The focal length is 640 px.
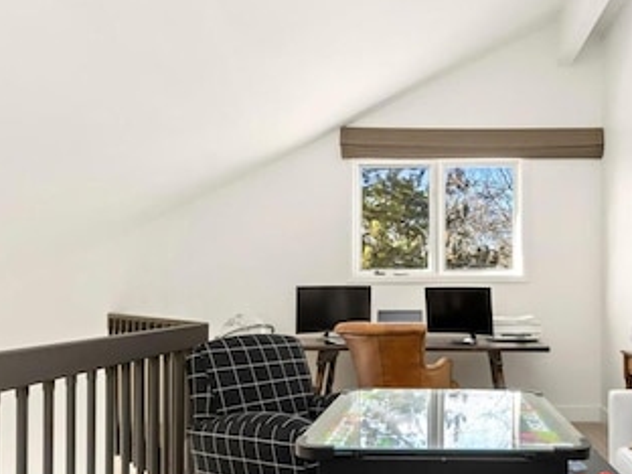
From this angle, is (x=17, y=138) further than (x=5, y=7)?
Yes

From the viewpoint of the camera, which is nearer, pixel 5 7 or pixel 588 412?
pixel 5 7

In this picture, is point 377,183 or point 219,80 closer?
point 219,80

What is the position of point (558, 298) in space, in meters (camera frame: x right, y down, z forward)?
(1.94, 0.49, 4.87)

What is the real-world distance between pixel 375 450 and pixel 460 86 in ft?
13.9

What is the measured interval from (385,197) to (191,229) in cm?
157

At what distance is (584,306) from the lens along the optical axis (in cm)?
482

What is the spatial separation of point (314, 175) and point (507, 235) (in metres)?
1.63

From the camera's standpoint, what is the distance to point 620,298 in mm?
4298

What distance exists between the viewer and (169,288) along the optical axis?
5.40 meters

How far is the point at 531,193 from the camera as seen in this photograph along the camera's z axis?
5.01 meters

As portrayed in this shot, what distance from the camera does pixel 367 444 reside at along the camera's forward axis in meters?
1.48

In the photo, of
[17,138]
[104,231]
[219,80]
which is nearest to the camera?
[17,138]

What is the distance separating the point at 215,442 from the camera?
2751mm

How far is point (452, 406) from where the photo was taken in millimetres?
1912

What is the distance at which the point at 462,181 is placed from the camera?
5.23 meters

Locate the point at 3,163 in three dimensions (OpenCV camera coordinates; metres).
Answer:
(-1.27, -0.29, 3.06)

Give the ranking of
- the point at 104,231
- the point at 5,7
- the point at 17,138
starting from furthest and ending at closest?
the point at 104,231 → the point at 17,138 → the point at 5,7

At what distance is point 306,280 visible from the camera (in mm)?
5271

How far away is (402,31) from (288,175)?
1.77 meters

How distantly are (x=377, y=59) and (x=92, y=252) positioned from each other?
229 centimetres

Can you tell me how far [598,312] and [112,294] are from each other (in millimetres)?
3685

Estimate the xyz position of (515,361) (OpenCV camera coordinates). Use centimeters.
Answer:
(160, 100, 489)
